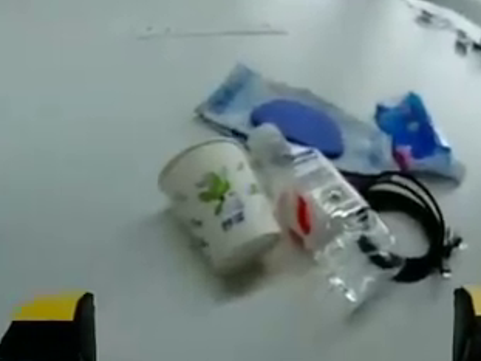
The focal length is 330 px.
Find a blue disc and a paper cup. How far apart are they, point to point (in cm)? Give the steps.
Blue disc: at (291, 118), depth: about 37.5 cm
Paper cup: at (218, 203), depth: about 21.4 cm
Offset in the image plane: about 9.6 cm
Depth offset = 37.5 - 21.4 = 16.1 cm
Distance = sqrt(offset in the image plane^2 + depth offset^2) = sqrt(9.6^2 + 16.1^2) = 18.7 cm
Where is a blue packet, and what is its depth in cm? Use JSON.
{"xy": [412, 135], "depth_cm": 40.2}
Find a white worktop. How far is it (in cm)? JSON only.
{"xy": [47, 115], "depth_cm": 31.5}
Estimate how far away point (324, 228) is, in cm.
23.4
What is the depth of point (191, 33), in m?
0.53
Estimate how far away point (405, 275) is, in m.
0.26
